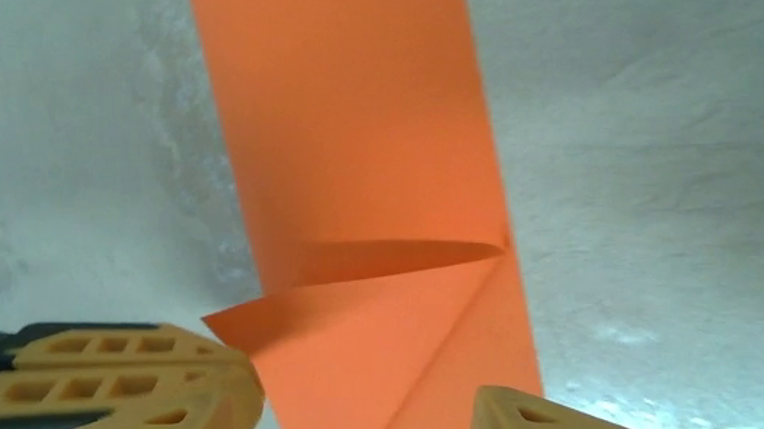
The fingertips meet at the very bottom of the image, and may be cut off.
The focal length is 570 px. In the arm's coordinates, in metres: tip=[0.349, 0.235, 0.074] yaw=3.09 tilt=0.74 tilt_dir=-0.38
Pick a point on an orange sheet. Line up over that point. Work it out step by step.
Orange sheet: at (332, 21)
Going straight down, the gripper lands at: (524, 300)
Offset right in the image ≈ -0.060 m
Offset up in the image ≈ 0.067 m
Image right, in the arm's axes = (cos(yaw), sin(yaw)) = (cos(3.09), sin(3.09)) = (-0.999, 0.052)
Image up, in the arm's axes = (-sin(yaw), cos(yaw)) = (-0.052, -0.999)
Move = offset right × image right + offset up × image up = -0.060 × (-0.999, 0.052) + 0.067 × (-0.052, -0.999) = (0.056, -0.070) m
Target = tip + move = (0.349, 0.235) + (0.056, -0.070) = (0.405, 0.165) m
Distance to move = √(0.056² + (-0.070)²) = 0.090 m
Lined up already (within 0.02 m)? 0.090 ≥ 0.02, so no
